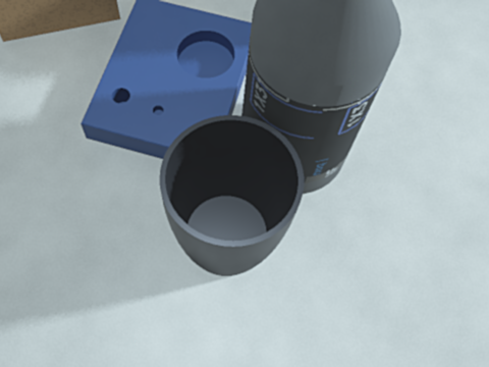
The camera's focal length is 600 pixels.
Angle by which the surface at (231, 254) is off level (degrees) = 89
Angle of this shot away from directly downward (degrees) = 25
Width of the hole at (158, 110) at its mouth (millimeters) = 6
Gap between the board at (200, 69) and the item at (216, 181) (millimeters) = 13
